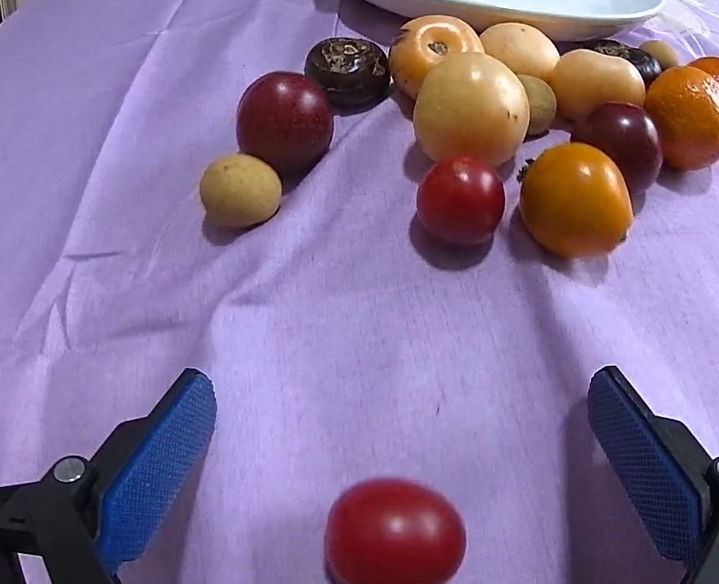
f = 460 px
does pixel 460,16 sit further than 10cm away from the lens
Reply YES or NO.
YES.
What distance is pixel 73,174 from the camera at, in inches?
7.6in.
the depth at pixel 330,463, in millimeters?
120mm.
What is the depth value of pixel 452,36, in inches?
7.0in.
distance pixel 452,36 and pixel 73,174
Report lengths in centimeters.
19.3cm.
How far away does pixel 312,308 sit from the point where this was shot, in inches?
5.8in.
